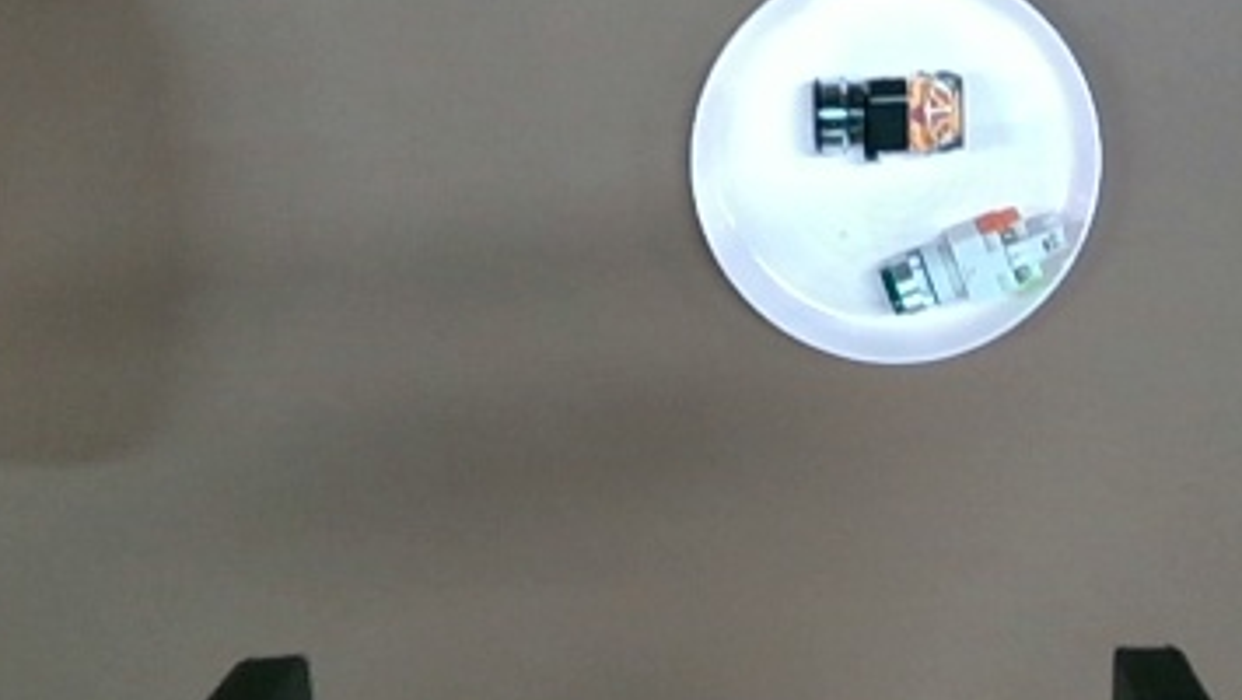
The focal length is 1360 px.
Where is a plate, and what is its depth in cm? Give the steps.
Pixel: (799, 222)
Endpoints: (690, 159), (1100, 159)
Apparent size = 1100 − 690 = 410 px
Actual size ≈ 18.6 cm
Distance from the camera = focal length × actual size ÷ apparent size = 1360 × 18.6 ÷ 410 = 61.7 cm
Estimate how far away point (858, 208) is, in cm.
63.0
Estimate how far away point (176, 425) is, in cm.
65.9
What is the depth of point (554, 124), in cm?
63.4
